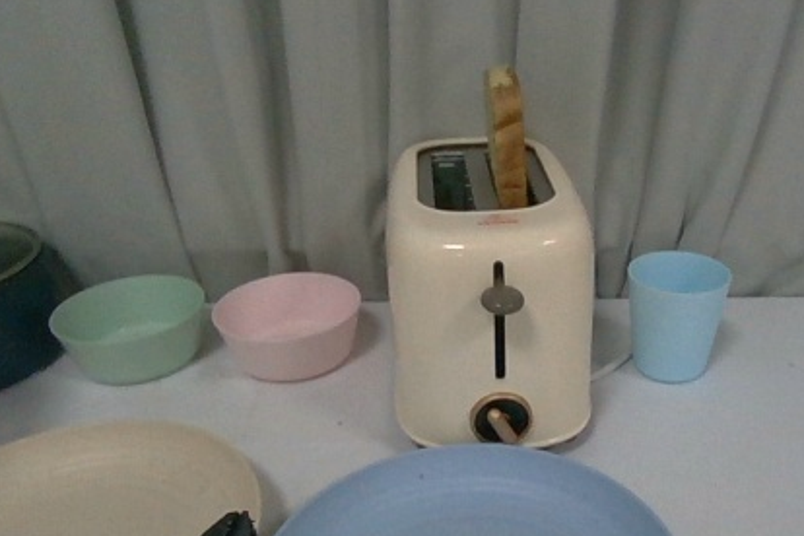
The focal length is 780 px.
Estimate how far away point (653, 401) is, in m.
0.586
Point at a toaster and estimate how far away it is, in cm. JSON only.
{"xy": [488, 280], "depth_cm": 44.9}
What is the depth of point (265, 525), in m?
0.477
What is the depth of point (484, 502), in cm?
47.7
